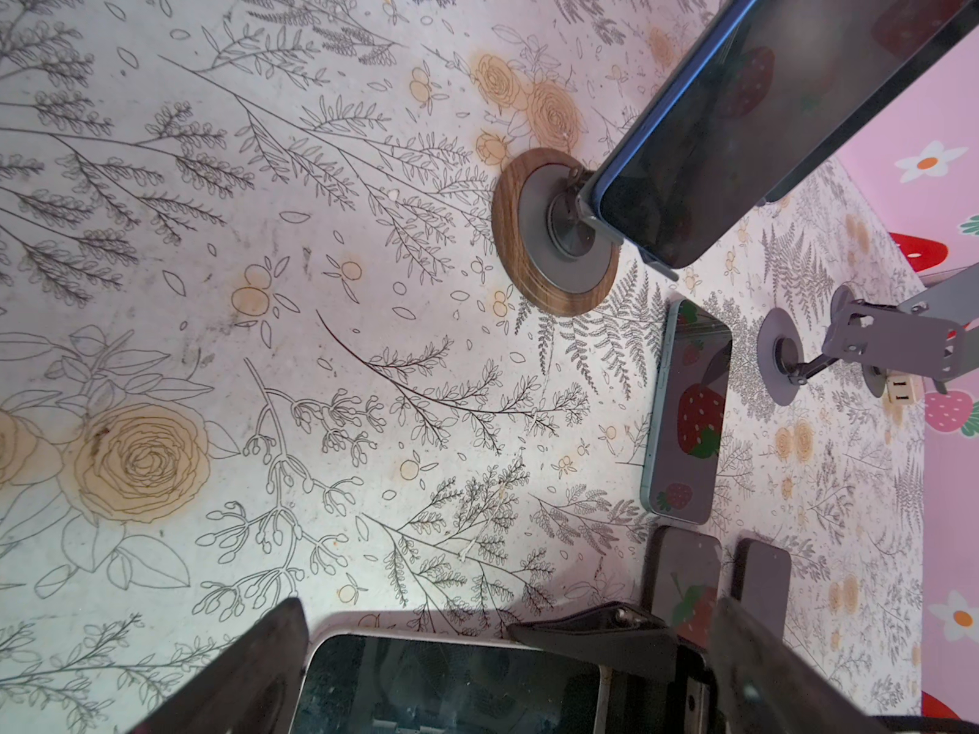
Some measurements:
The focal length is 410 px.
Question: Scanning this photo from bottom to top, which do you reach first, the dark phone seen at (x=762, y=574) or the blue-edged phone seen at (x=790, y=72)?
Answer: The dark phone

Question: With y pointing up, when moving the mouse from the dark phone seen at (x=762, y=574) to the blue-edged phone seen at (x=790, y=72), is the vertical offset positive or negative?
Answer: Positive

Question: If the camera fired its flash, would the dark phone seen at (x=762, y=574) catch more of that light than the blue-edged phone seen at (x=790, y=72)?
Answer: No

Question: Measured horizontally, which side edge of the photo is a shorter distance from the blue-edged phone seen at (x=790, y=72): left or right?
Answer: Right

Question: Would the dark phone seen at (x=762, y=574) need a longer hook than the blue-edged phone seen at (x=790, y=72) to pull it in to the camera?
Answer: Yes

